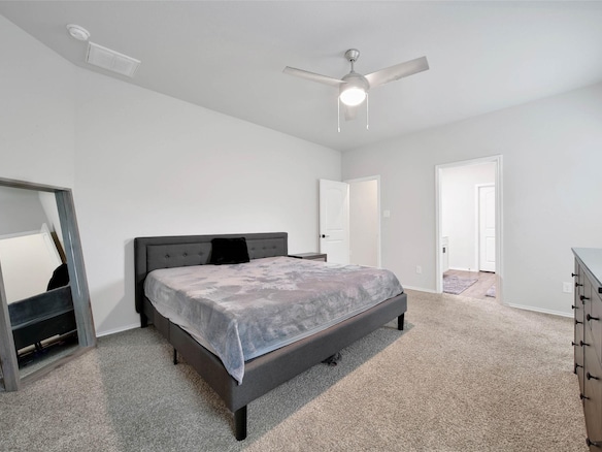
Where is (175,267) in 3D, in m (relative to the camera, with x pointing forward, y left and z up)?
(3.11, 1.53, -0.51)

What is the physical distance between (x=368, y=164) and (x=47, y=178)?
4.67 meters

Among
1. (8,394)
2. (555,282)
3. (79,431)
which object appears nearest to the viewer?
(79,431)

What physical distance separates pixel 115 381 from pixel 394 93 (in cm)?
394

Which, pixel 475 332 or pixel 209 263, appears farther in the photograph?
pixel 209 263

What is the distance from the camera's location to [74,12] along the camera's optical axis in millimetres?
1953

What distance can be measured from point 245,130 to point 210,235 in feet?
5.71

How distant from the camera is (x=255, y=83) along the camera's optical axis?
2.88 m

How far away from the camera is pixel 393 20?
1948 mm

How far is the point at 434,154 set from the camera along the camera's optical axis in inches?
164

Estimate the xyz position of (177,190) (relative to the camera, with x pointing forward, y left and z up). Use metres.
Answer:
(3.29, 1.59, 0.46)

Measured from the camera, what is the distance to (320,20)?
1.95 metres

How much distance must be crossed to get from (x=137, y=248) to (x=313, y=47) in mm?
2780

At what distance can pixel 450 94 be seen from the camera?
3.09 meters

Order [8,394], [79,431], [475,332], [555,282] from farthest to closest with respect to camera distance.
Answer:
1. [555,282]
2. [475,332]
3. [8,394]
4. [79,431]

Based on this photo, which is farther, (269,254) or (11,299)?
(269,254)

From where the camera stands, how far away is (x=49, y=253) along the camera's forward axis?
2.30m

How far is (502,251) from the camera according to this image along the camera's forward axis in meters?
3.53

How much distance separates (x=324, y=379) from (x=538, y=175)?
371 centimetres

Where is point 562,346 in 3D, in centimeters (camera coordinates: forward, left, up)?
(232, -245, -113)

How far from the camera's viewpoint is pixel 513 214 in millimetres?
3440

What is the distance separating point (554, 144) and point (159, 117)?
4.97 m

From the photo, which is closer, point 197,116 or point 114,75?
point 114,75
